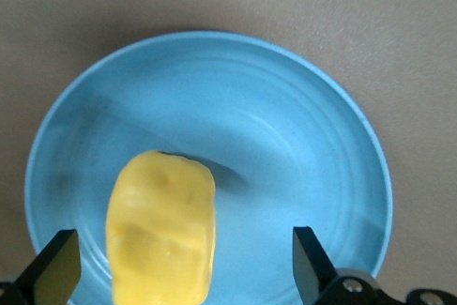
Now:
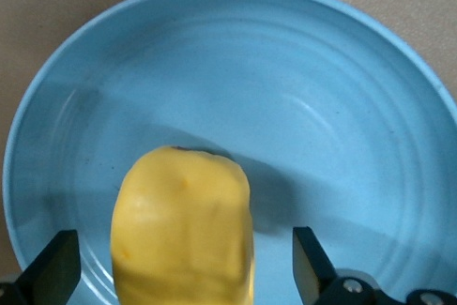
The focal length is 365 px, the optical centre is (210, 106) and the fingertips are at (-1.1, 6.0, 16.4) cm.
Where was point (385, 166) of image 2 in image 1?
[327, 175]
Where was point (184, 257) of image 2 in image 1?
[163, 233]
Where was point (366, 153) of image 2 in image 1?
[314, 165]
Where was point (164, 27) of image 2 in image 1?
[163, 61]
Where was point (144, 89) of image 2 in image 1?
[143, 107]
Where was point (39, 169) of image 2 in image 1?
[55, 167]
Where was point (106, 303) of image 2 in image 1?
[100, 281]
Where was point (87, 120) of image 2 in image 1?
[96, 130]
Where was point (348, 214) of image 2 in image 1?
[298, 210]
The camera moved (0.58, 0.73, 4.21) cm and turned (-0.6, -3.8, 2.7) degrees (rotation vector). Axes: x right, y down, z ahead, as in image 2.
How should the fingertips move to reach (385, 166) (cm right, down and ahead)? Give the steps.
In image 1: (327, 175)
Lens distortion: small
With the camera's turn undone = (327, 175) rotated by (0.6, 3.8, -2.7) degrees = (357, 166)
Disparity in x = 357 - 385 = -28 px
Pixels from centre = 357 - 210 = 147 px
Depth = (focal length * move right - pixels from centre * move ahead) / disparity = (365 * 0.58 - 147 * 4.21) / (-28) = (211.7 - 618.87) / (-28) = -407.17 / (-28) = 14.5 cm
Right of the camera = (x - centre x) * depth / focal length = (385 - 210) * 14.5 / 365 = 7.0 cm
Down from the camera = (y - centre y) * depth / focal length = (166 - 106) * 14.5 / 365 = 2.4 cm
From the fingertips = (right, down, depth) - fingertips = (7.0, 2.4, 14.5) - (-1.1, 6.0, 16.4) = (8.1, -3.6, -1.9) cm
Would closing now pinch that exact spot? no
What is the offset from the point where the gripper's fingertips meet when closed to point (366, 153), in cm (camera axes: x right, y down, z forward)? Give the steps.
In image 1: (314, 165)
Lens distortion: small
With the camera's turn undone = (314, 165) rotated by (0.6, 3.8, -2.7) degrees = (343, 157)
Disparity in x = 343 - 366 = -23 px
Pixels from centre = 343 - 210 = 133 px
Depth = (focal length * move right - pixels from centre * move ahead) / disparity = (365 * 0.58 - 133 * 4.21) / (-23) = (211.7 - 559.93) / (-23) = -348.23 / (-23) = 15.1 cm
Right of the camera = (x - centre x) * depth / focal length = (366 - 210) * 15.1 / 365 = 6.5 cm
Down from the camera = (y - centre y) * depth / focal length = (153 - 106) * 15.1 / 365 = 1.9 cm
From the fingertips = (right, down, depth) - fingertips = (6.5, 1.9, 15.1) - (-1.1, 6.0, 16.4) = (7.6, -4.1, -1.3) cm
Would closing now pinch that exact spot? no
